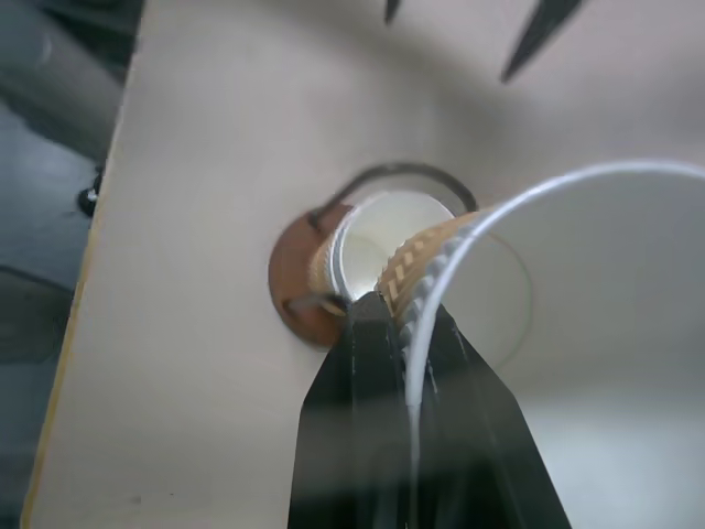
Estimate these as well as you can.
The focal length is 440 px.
The z-distance from the camera to pixel (411, 153) is 34.7cm.
Looking at pixel (129, 157) and pixel (337, 357), the camera sits closer to pixel (337, 357).
Taking depth into account, pixel (286, 50) and pixel (411, 153) are 12.3cm apart.
Straight-line distance, pixel (337, 357) to pixel (243, 333): 23.5cm.
Pixel (465, 79) sits 37.4cm from the camera.
Pixel (243, 333) sits 29.2cm from the camera.
Pixel (292, 45) and pixel (129, 157) sit about 14.6cm from each other.
Pixel (292, 45) has a depth from the camera of 32.8cm.
